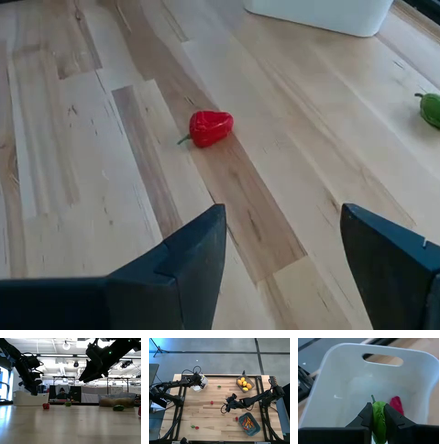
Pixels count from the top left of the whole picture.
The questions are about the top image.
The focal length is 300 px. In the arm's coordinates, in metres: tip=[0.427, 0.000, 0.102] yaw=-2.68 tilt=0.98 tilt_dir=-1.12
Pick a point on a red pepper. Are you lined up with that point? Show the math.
Red pepper: pixel (210, 127)
Spot straight below the gripper: (274, 287)
Offset right in the image ≈ -0.052 m
Offset up in the image ≈ 0.124 m
Image right, in the arm's axes = (cos(yaw), sin(yaw)) = (cos(-2.68), sin(-2.68)) = (-0.895, -0.445)
Image up, in the arm's axes = (-sin(yaw), cos(yaw)) = (0.445, -0.895)
Move = offset right * image right + offset up * image up = -0.052 * (-0.895, -0.445) + 0.124 * (0.445, -0.895) = (0.102, -0.088) m
Target = tip + move = (0.427, 0.000) + (0.102, -0.088) = (0.529, -0.088) m
Distance to move = sqrt(0.102^2 + (-0.088)^2) = 0.135 m
Lined up (within 0.02 m)? 0.135 >= 0.02, so no
